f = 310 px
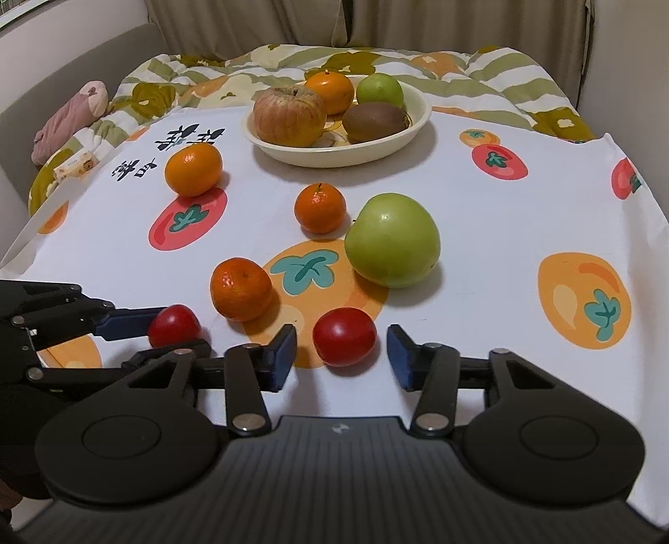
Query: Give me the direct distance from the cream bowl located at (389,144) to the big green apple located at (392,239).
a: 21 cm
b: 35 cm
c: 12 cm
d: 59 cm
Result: c
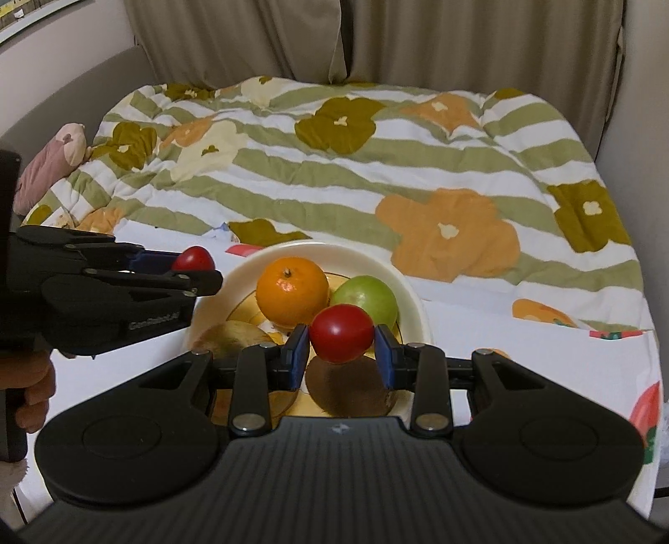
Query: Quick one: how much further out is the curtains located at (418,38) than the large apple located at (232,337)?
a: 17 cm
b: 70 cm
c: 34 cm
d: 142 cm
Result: b
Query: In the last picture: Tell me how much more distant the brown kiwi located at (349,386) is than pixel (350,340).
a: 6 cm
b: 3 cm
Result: a
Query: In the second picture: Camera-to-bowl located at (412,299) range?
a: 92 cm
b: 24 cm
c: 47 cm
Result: b
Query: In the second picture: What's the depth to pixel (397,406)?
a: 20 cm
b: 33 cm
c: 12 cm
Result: a
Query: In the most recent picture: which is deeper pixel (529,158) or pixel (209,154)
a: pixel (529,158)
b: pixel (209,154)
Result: b
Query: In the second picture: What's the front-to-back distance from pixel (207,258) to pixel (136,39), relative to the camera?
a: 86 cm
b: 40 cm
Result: a
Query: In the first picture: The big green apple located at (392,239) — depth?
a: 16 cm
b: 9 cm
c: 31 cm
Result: a
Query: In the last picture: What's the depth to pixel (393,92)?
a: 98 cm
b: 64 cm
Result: a
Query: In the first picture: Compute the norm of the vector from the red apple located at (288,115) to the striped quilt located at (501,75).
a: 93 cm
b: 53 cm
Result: a
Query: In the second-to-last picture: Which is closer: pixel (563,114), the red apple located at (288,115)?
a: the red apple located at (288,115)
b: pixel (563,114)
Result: a
